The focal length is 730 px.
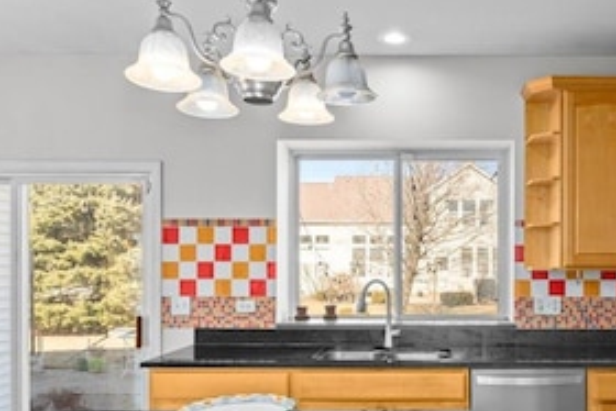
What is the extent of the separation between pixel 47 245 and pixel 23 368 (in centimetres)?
71

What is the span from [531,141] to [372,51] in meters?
0.99

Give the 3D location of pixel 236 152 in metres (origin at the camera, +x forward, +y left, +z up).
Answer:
(4.27, 0.37, 0.29)

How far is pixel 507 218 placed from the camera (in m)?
4.06

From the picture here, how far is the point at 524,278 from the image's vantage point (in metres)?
3.93

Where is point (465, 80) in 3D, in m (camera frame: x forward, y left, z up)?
(4.05, -0.88, 0.69)

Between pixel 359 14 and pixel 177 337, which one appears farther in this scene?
pixel 177 337

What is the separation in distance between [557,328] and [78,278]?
107 inches

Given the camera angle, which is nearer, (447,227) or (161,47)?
(161,47)

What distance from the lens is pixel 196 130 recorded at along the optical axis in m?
4.31

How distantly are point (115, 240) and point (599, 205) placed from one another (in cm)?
268

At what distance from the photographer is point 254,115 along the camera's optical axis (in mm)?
4255

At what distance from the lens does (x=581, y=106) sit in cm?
359

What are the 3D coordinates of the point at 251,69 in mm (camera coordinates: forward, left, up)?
(1677, 112, 293)

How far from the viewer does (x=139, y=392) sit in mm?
4351

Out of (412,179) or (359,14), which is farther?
(412,179)

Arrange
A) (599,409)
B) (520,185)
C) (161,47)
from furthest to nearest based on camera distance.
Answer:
1. (520,185)
2. (599,409)
3. (161,47)

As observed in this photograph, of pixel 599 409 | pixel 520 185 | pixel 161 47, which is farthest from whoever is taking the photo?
pixel 520 185

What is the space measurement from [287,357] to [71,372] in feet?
4.52

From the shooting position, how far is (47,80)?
14.7ft

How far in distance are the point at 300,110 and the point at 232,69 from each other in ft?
1.85

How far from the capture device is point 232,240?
4.25m

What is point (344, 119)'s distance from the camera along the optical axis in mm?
4159
